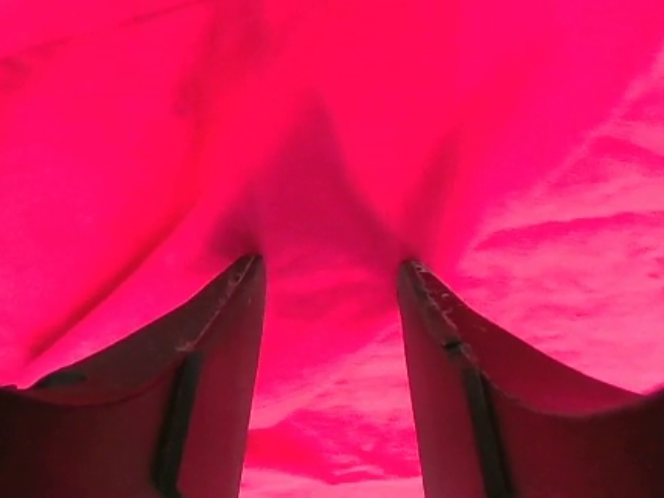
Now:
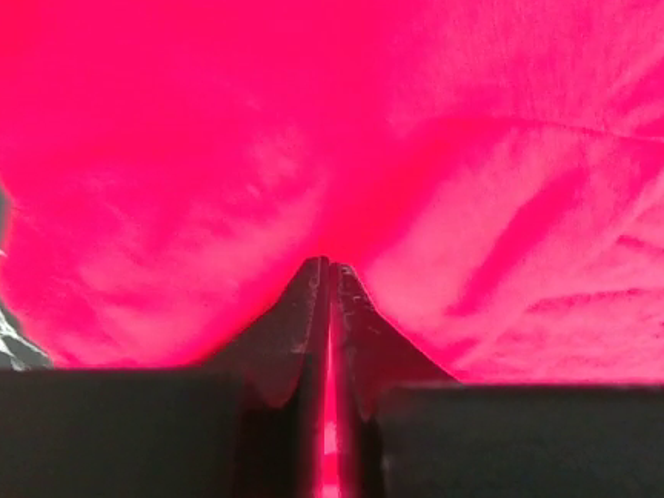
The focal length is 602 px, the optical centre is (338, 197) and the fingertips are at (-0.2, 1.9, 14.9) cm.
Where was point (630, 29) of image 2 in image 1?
out of view
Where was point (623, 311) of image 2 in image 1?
[608, 244]
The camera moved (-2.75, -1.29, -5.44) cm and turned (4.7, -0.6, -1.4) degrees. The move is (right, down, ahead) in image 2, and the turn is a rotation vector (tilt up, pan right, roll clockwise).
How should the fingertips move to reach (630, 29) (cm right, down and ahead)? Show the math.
Match in image 1: out of view, so can't triangulate
Estimated depth ≈ 15.9 cm
Right of the camera = (x − centre x) × depth / focal length = (630 − 338) × 15.9 / 602 = 7.7 cm
Down from the camera = (y − centre y) × depth / focal length = (29 − 197) × 15.9 / 602 = -4.4 cm
Offset = (right, down, depth) − fingertips = (7.7, -4.4, 15.9) − (-0.2, 1.9, 14.9) = (7.9, -6.3, 1.0) cm
If I closed now, would that point be between the fingertips? no
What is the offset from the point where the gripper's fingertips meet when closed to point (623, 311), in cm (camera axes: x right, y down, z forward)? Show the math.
Match in image 1: (608, 244)
Lens distortion: small
Corrected for the turn = (608, 244) rotated by (-4.7, 0.6, 1.4) degrees = (617, 301)
Parallax in y = 301 − 311 = -10 px
Pixels from centre = 301 − 197 = 104 px
Depth = (focal length × move down − pixels from centre × move ahead) / parallax = (602 × (-1.29) − 104 × (-5.44)) / (-10) = (-776.58 − (-565.76)) / (-10) = -210.82 / (-10) = 21.1 cm
Right of the camera = (x − centre x) × depth / focal length = (623 − 338) × 21.1 / 602 = 10.0 cm
Down from the camera = (y − centre y) × depth / focal length = (311 − 197) × 21.1 / 602 = 4.0 cm
Offset = (right, down, depth) − fingertips = (10.0, 4.0, 21.1) − (-0.2, 1.9, 14.9) = (10.2, 2.1, 6.2) cm
If I closed now, would that point be between the fingertips? no
